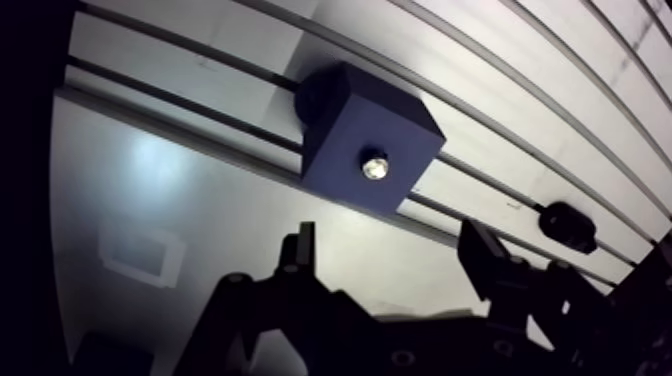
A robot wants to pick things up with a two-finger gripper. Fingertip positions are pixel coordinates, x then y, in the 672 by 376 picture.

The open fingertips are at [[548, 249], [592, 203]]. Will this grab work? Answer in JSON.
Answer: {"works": true}

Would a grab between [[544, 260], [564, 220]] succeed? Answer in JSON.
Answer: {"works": false, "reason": "finger_hits_object"}

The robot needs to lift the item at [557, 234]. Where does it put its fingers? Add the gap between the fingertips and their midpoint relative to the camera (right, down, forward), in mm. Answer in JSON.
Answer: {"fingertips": [[554, 244], [583, 208]], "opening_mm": 58, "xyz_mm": [293, 41, 384]}

